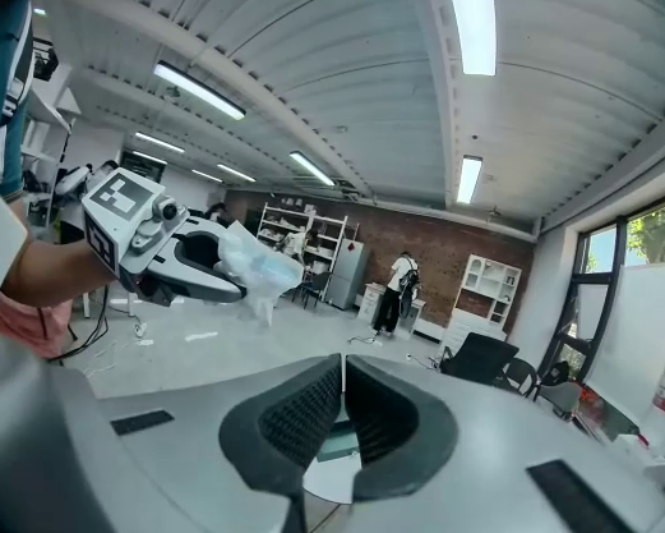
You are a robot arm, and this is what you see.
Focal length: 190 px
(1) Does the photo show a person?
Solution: Yep
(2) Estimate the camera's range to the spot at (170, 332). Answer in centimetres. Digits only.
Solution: 184
